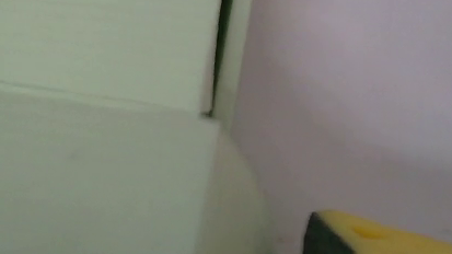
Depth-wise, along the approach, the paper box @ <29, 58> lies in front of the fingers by 0.7 inches.
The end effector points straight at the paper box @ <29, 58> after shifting 1.3 inches left and 1.3 inches up.
